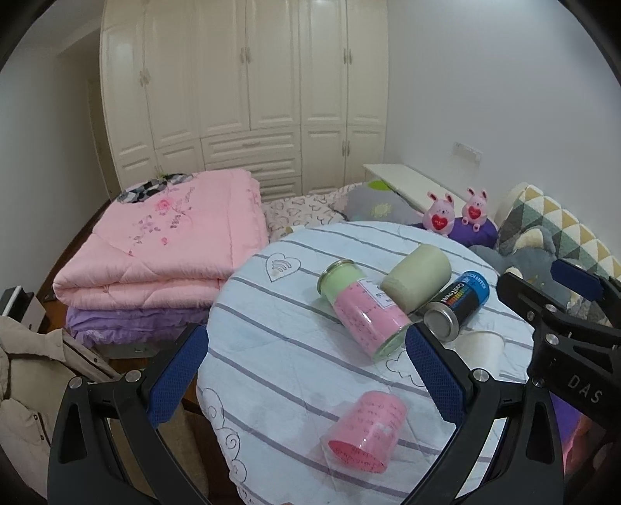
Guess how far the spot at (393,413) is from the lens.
approximately 0.17 m
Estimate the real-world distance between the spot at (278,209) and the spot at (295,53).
approximately 1.23 m
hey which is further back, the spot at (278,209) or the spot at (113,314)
the spot at (278,209)
